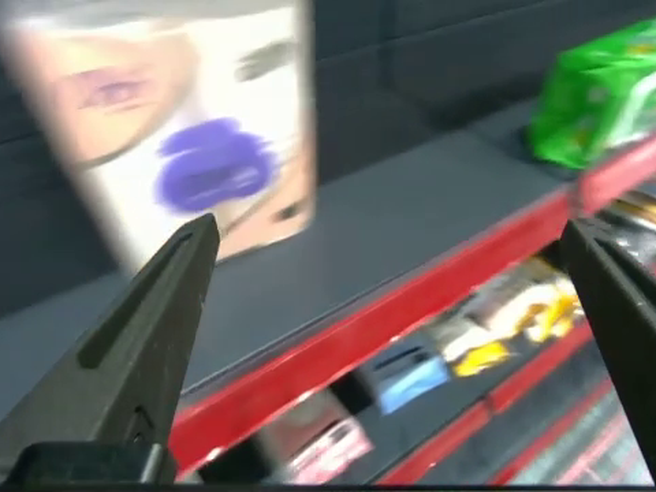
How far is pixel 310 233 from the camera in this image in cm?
38.6

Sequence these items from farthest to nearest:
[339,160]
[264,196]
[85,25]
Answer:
[339,160] > [264,196] > [85,25]

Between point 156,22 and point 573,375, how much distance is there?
3.892 ft

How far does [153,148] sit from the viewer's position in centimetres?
28.9

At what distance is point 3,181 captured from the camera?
0.452 m

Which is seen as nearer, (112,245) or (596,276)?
(596,276)

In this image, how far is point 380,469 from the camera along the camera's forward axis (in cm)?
62.4

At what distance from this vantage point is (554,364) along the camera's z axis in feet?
2.509

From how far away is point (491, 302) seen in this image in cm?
75.4

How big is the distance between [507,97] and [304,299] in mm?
403

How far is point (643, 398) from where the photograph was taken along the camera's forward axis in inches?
3.34

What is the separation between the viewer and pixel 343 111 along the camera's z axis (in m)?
0.552

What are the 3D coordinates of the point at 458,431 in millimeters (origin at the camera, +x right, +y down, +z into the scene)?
(206, 291, 685)

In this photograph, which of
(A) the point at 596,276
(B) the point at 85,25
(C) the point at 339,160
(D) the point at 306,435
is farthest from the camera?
(D) the point at 306,435

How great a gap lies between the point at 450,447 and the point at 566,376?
574 millimetres

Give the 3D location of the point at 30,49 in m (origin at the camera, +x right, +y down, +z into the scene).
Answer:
(-0.153, -0.102, 0.244)

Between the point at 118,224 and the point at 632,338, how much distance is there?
1.040 ft

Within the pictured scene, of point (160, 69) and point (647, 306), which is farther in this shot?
point (160, 69)

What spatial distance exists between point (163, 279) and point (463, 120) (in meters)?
0.486

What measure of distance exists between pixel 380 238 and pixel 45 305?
0.270 m

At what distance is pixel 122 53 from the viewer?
251 mm

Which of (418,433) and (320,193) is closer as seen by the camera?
(320,193)

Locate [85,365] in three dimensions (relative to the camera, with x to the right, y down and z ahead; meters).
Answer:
(-0.042, 0.021, 0.081)
